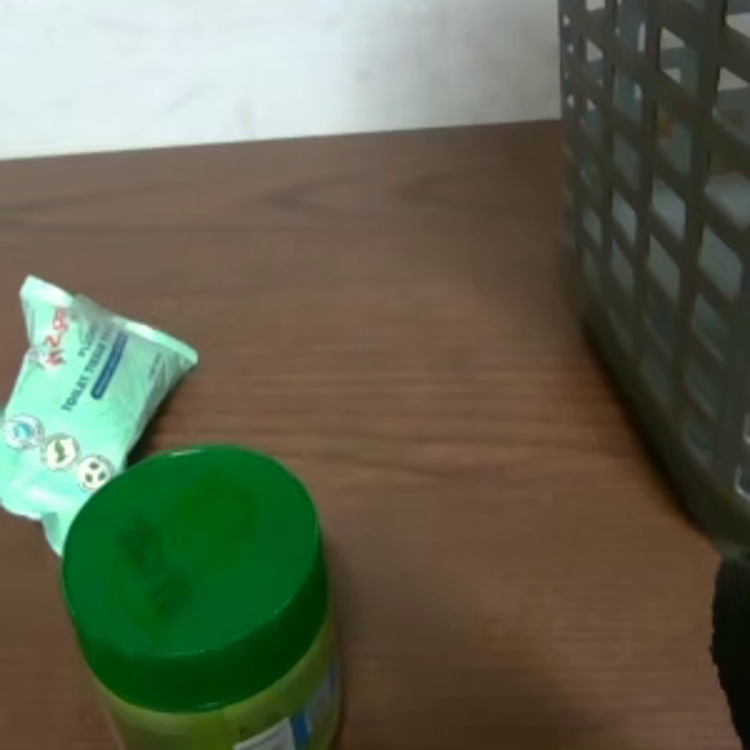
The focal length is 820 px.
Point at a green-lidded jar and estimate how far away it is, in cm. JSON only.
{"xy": [193, 553], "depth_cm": 20.3}
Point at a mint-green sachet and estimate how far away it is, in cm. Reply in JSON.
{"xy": [103, 363], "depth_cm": 34.0}
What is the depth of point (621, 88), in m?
0.280
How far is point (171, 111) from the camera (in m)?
0.609
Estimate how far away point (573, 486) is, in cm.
31.8
